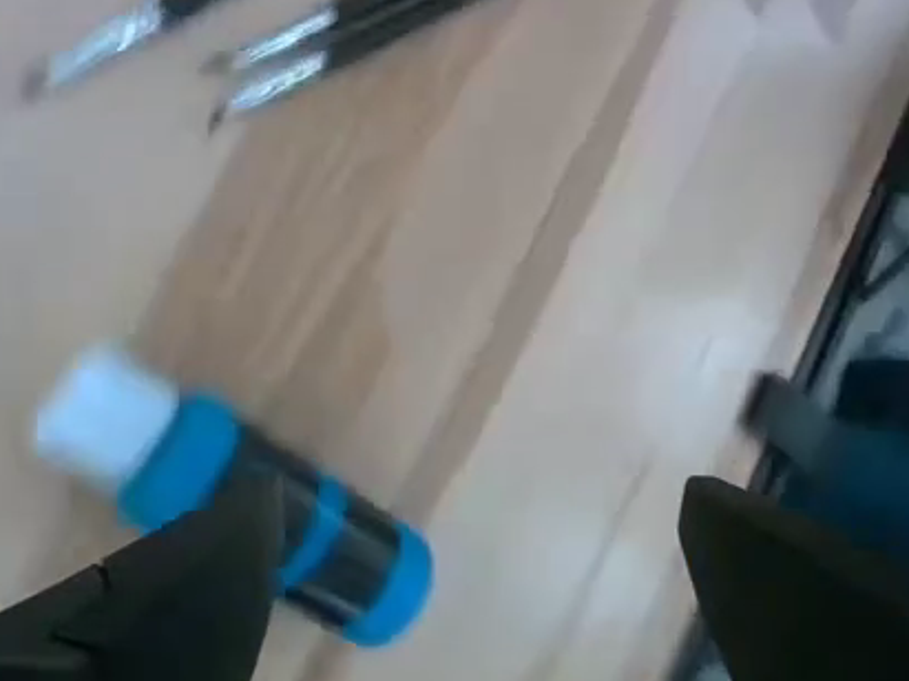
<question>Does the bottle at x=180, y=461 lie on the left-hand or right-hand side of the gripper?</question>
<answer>left</answer>
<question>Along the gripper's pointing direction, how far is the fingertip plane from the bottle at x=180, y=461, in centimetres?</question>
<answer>3.9</answer>
